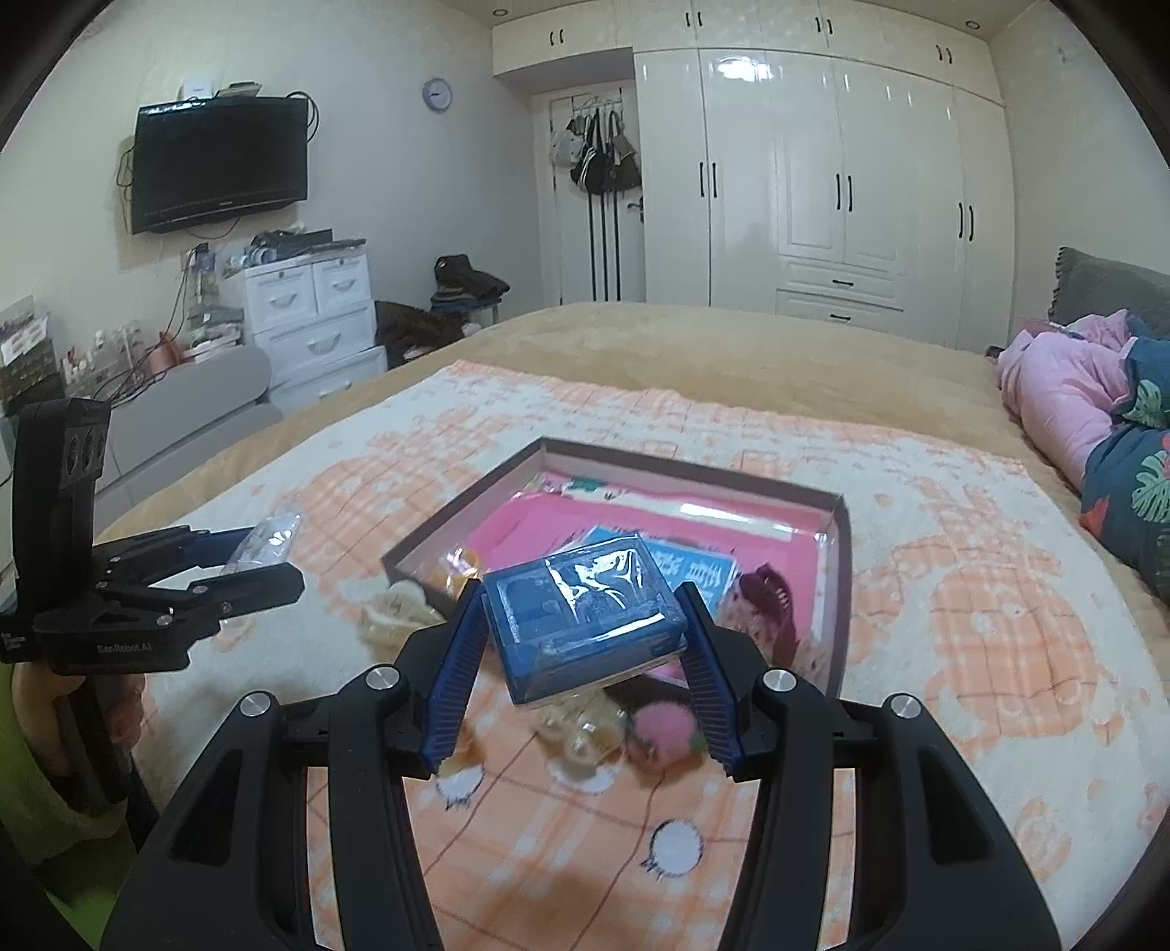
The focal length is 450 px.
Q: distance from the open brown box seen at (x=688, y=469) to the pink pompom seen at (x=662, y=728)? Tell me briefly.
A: Just about 10.1 inches.
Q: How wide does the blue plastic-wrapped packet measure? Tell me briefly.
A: Just about 1.6 inches.
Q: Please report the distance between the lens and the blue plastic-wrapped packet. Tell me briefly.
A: Estimated at 3.8 inches.
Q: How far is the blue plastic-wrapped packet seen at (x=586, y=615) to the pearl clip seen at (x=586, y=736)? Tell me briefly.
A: Straight line: 5.5 inches.
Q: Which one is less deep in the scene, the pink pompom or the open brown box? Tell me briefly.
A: That's the pink pompom.
